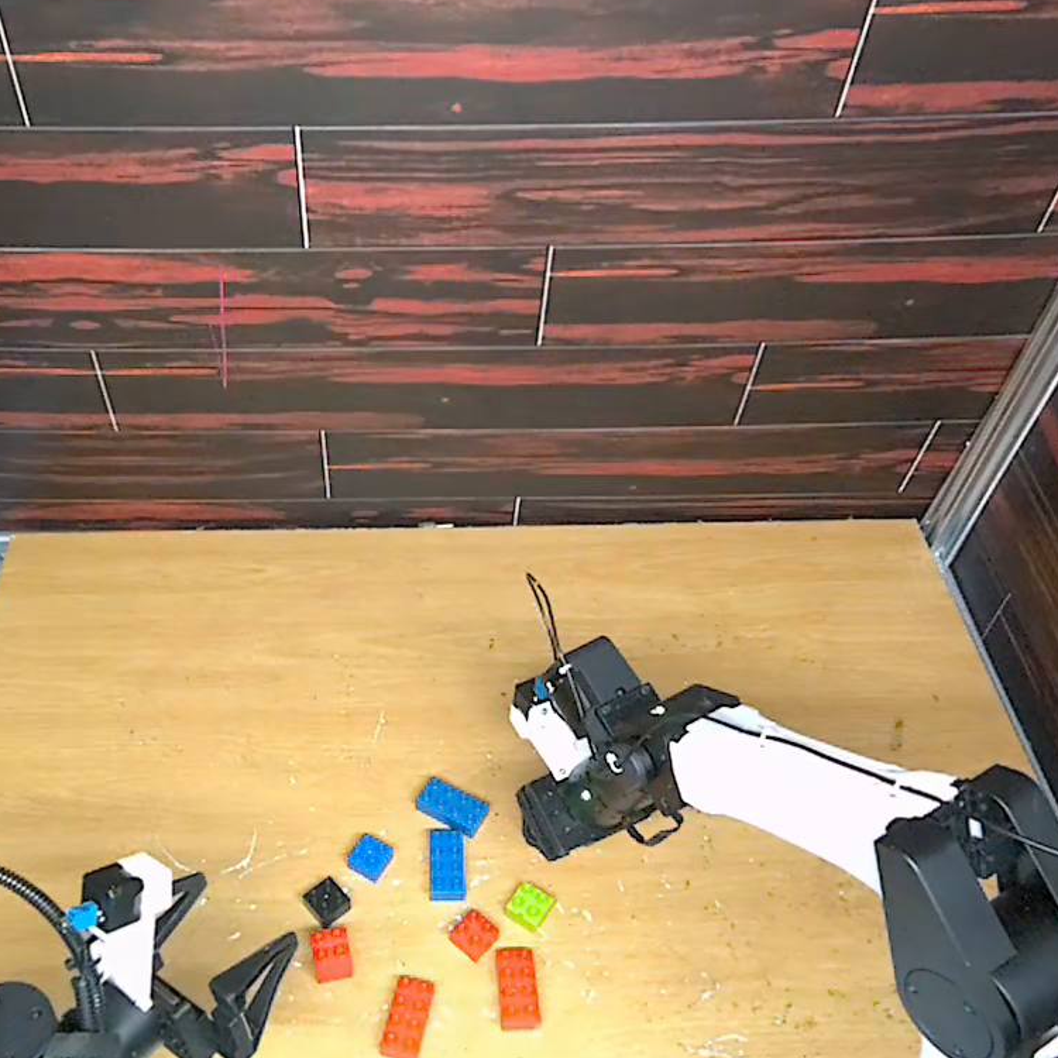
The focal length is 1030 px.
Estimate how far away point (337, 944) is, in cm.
88.3
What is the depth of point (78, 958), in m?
0.631
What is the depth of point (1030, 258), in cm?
98.5
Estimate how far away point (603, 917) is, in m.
0.939
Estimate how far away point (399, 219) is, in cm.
92.9
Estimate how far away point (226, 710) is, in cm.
108.3
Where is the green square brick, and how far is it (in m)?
(528, 904), 0.924 m
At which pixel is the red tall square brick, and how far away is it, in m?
(335, 950), 0.879 m
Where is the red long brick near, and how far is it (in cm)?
(401, 1037), 85.0 cm
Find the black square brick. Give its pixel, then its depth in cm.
(326, 899), 92.4 cm
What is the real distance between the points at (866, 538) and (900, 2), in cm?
59.0
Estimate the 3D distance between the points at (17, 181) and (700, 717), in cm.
73.4
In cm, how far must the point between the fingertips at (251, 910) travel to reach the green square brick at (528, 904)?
29.1
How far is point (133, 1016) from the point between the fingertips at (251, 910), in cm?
11.5
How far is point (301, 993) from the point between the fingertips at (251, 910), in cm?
19.1
